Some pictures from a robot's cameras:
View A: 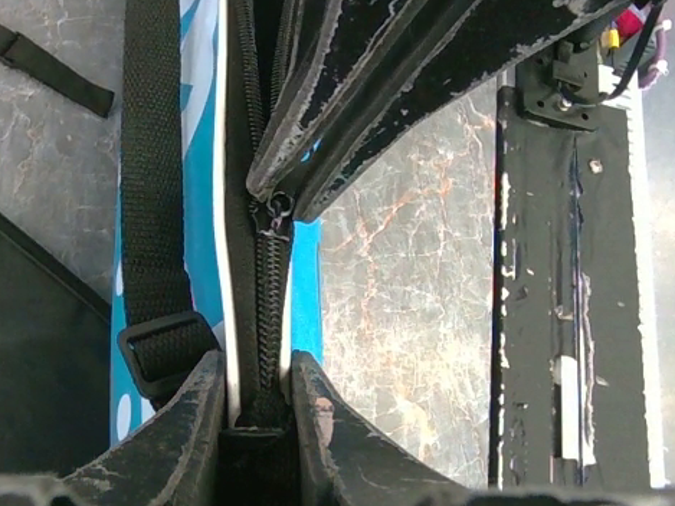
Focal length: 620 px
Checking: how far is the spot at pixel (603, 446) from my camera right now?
0.437 m
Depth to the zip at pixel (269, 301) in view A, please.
0.129 m
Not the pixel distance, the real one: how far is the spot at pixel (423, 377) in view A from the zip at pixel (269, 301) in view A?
0.299 m
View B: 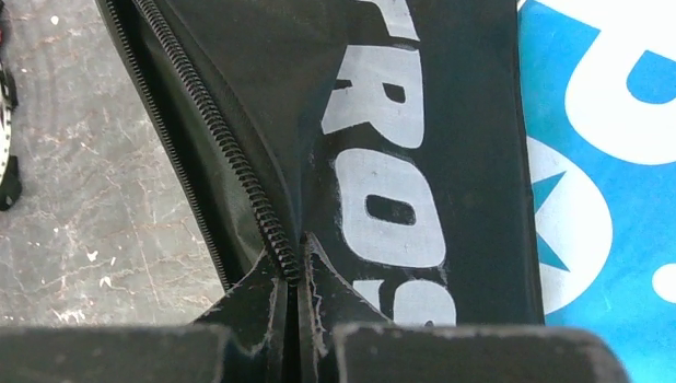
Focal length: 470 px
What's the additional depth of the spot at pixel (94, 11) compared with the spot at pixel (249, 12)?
0.184 m
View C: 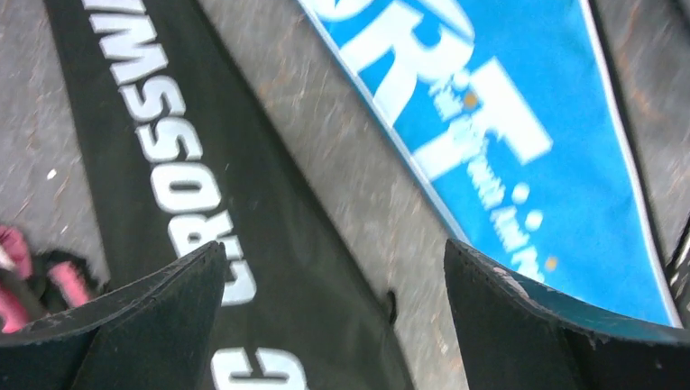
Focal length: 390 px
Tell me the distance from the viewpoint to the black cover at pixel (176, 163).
0.335 m
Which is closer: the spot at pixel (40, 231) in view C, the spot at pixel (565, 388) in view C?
The spot at pixel (565, 388) in view C
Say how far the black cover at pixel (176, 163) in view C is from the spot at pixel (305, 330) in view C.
0.180 m
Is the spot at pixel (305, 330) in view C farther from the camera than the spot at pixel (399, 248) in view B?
Yes
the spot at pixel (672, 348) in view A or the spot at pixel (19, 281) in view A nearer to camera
The spot at pixel (19, 281) in view A
